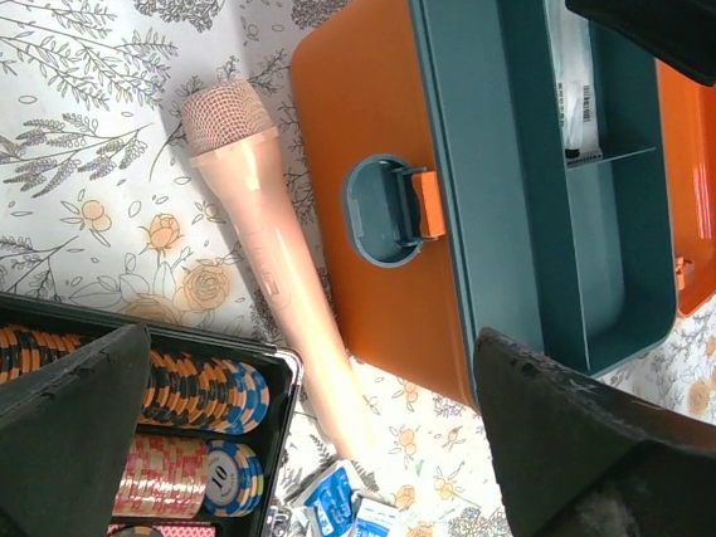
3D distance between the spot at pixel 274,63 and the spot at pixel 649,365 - 0.449 m.
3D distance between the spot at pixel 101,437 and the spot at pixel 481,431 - 0.362 m.
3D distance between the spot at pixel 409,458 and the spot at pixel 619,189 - 0.226 m.
